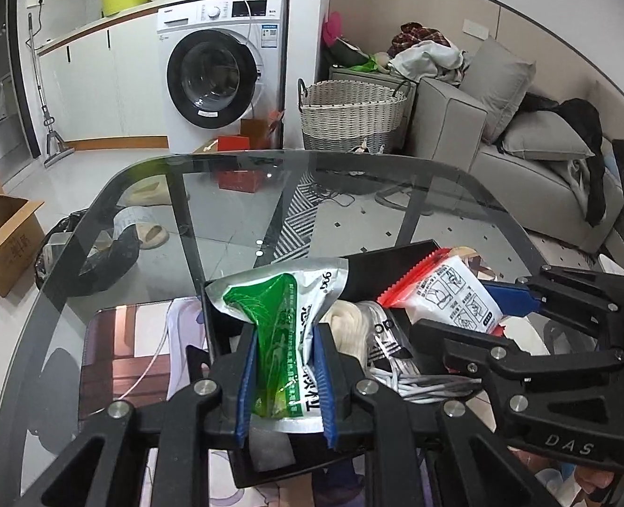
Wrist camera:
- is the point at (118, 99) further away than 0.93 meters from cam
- yes
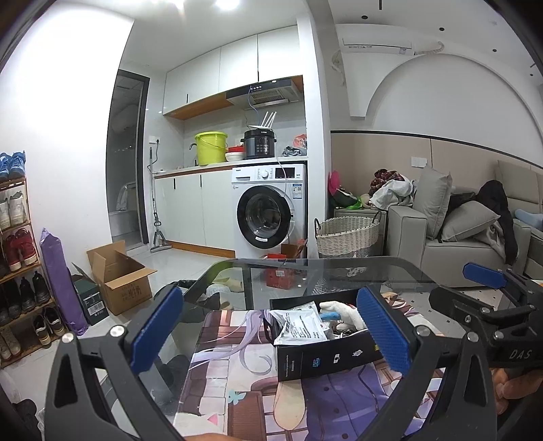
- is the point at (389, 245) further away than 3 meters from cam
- no
